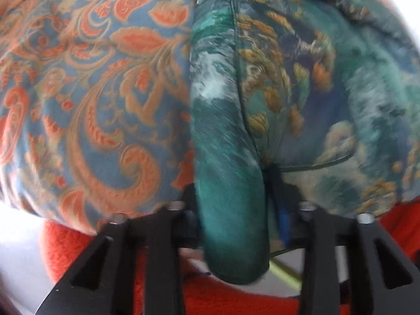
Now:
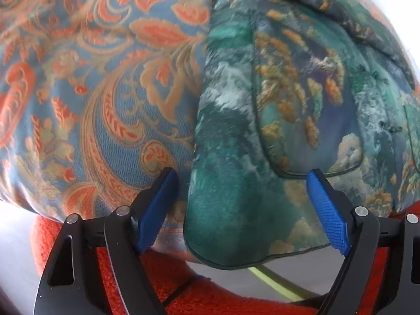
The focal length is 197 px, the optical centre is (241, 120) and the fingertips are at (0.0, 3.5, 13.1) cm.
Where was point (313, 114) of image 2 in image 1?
[298, 102]
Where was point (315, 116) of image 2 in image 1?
[300, 104]
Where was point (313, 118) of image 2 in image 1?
[298, 106]
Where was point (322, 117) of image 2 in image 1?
[307, 105]
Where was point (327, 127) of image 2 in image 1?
[313, 116]
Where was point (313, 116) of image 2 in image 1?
[298, 104]
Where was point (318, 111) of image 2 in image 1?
[303, 99]
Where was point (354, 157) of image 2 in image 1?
[346, 146]
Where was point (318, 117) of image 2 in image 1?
[304, 105]
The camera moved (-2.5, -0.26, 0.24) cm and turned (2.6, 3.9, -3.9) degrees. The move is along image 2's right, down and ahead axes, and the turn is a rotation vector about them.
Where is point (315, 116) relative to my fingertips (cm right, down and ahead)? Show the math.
Match in image 1: (300, 104)
Lens distortion: too large to triangulate
Depth by eye ≈ 13.8 cm
Right of the camera ≈ 5.5 cm
Down from the camera ≈ -0.3 cm
Offset = (right, down, depth) - fingertips = (5.5, -0.3, 13.8) - (0.0, 3.5, 13.1) = (5.5, -3.8, 0.7) cm
Between the fingers? no
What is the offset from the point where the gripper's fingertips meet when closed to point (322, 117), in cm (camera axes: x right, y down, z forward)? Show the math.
Match in image 1: (307, 105)
Lens distortion: too large to triangulate
Depth by eye ≈ 14.0 cm
Right of the camera ≈ 6.1 cm
Down from the camera ≈ -0.2 cm
Offset = (right, down, depth) - fingertips = (6.1, -0.2, 14.0) - (0.0, 3.5, 13.1) = (6.1, -3.7, 0.9) cm
Between the fingers? no
